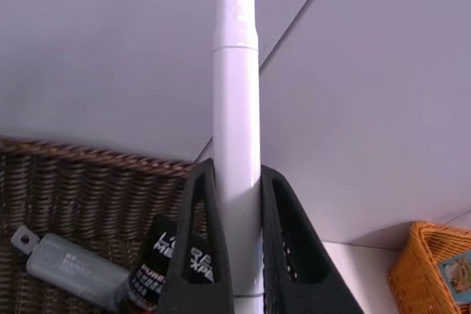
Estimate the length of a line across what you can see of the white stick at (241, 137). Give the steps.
Physical span ≈ 1.6 cm
Edge pixels: (213, 138), (259, 137)
Span in pixels = √((259 − 213)² + (138 − 137)²) = 46 px
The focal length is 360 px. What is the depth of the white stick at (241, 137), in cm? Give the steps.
Depth = focal length × physical span / span in pixels = 360 × 1.6 / 46 = 12.5 cm
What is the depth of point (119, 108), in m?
0.276
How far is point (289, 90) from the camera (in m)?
0.283
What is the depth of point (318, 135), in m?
0.330
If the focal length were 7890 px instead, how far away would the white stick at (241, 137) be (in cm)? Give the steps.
Depth = focal length × physical span / span in pixels = 7890 × 1.6 / 46 = 274.4 cm
